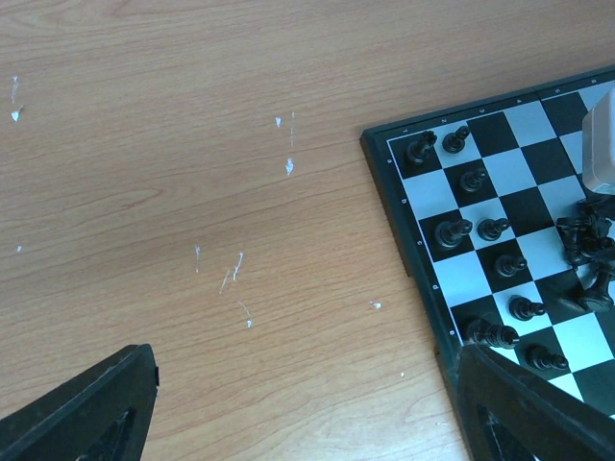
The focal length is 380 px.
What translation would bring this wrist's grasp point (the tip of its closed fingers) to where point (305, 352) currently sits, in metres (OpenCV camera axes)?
(0.000, 0.049, 0.165)

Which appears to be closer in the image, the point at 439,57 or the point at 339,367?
the point at 339,367

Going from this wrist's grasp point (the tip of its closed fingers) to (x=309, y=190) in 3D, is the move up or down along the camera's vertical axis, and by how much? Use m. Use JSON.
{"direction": "up", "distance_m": 0.066}

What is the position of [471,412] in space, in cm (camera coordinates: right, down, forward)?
(3.9, 4.2, 8.6)

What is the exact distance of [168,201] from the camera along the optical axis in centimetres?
28.1

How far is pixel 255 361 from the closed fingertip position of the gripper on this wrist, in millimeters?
175

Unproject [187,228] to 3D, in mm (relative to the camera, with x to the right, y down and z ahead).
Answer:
(-86, -3, 277)

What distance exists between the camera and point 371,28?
0.32 metres

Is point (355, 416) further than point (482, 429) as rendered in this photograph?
Yes

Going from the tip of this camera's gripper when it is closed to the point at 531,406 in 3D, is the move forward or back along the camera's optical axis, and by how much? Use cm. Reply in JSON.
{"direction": "back", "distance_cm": 3.1}

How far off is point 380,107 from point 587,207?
0.544 ft

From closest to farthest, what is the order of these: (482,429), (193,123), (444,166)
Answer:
(482,429) < (444,166) < (193,123)

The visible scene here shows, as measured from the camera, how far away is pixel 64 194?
0.918 feet

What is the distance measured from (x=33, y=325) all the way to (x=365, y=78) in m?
0.31

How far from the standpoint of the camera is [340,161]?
29.1 cm

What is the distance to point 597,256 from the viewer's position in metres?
0.26

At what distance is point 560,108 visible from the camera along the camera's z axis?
0.945ft

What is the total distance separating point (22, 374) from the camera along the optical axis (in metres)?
0.25

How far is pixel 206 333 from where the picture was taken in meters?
0.26

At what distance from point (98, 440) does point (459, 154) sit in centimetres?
27.5

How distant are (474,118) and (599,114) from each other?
12.9cm

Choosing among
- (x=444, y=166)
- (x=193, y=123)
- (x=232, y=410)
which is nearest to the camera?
(x=232, y=410)

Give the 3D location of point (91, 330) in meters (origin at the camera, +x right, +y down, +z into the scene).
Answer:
(-0.148, 0.069, 0.259)

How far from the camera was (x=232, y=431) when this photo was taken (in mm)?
248

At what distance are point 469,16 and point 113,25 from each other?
304mm

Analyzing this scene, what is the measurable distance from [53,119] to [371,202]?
257 millimetres
